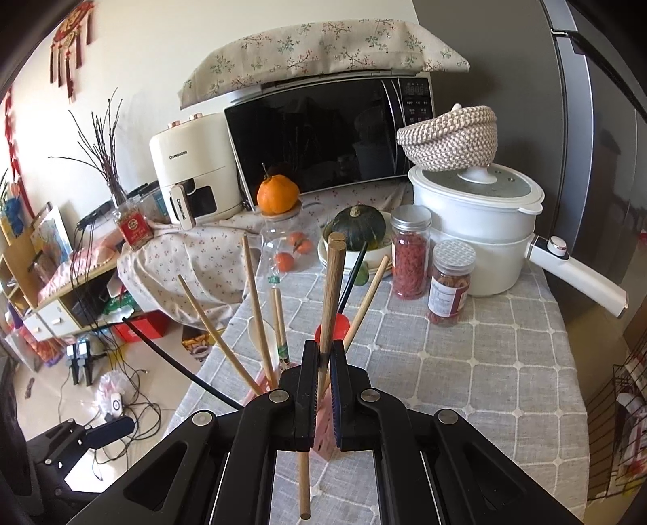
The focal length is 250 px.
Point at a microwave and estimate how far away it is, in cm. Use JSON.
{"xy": [324, 132], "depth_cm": 45.0}
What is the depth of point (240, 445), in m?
0.055
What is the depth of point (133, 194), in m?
0.602
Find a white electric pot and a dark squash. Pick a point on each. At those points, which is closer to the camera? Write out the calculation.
White electric pot: pixel (488, 208), depth ≈ 25.5 cm
Dark squash: pixel (360, 223), depth ≈ 42.1 cm
Compare the depths: 25.5 < 42.1
Answer: white electric pot
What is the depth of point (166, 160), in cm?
46.8
